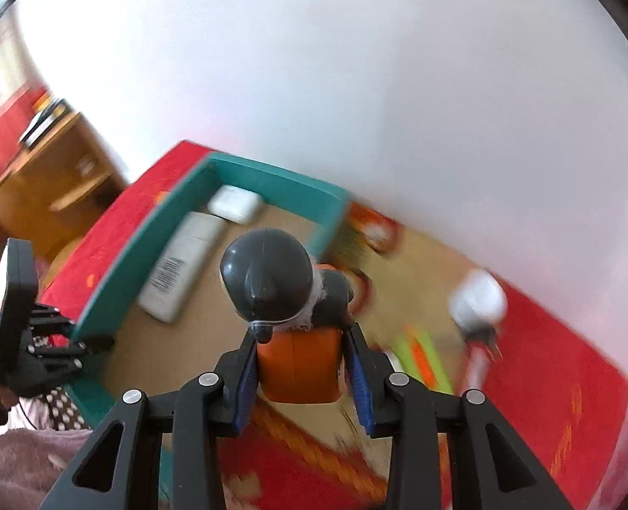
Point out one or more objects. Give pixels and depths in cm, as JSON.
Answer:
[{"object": "box", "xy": [136, 254], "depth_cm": 23.6}]

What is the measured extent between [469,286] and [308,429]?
0.18 metres

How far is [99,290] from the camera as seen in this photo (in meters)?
0.20

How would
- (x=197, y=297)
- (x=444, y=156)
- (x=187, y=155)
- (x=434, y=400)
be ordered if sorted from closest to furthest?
(x=434, y=400), (x=444, y=156), (x=197, y=297), (x=187, y=155)

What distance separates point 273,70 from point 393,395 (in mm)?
264

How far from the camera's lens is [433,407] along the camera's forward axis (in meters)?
0.06

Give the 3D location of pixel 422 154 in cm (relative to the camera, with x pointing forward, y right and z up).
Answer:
(19.7, 9.2, 8.6)

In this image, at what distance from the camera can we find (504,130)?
5.21 inches

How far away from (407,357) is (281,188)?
0.20 m

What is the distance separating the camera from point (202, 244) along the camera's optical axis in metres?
0.26

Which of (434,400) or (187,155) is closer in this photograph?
(434,400)

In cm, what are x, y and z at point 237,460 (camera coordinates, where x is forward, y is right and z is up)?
(16.7, -6.5, -17.8)

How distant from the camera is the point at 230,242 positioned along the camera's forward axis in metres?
0.28

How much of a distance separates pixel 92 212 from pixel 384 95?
5.657 feet

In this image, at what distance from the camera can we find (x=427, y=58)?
0.13 m

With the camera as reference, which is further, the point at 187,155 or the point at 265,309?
the point at 187,155

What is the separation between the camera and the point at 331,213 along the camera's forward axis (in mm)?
224

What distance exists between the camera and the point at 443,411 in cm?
6.3
